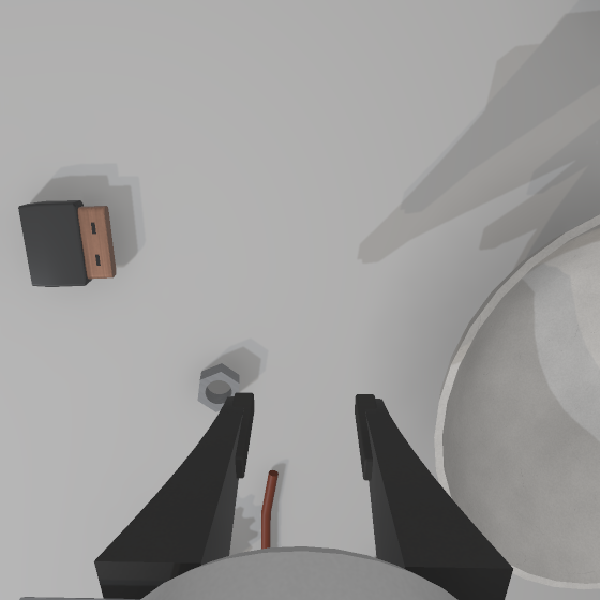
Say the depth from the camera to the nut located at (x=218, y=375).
203 mm.
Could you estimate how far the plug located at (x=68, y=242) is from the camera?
180 mm or so.
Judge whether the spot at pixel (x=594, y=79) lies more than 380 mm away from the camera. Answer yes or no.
no
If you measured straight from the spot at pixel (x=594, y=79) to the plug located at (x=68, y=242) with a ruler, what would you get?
I get 207 mm.
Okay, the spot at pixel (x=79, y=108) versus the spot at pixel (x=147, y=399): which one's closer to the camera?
The spot at pixel (x=79, y=108) is nearer.
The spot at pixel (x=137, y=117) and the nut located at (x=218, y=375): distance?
Best guess: 102 mm.
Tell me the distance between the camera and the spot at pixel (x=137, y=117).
About 179 mm.
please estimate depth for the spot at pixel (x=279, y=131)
Looks like 186 mm.
